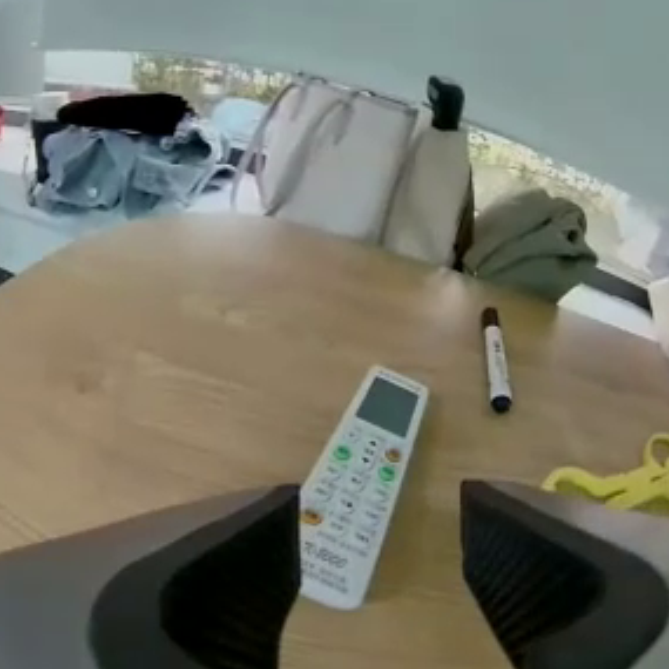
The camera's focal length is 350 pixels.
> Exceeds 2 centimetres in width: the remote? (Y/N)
Y
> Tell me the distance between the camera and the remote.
16.4 centimetres
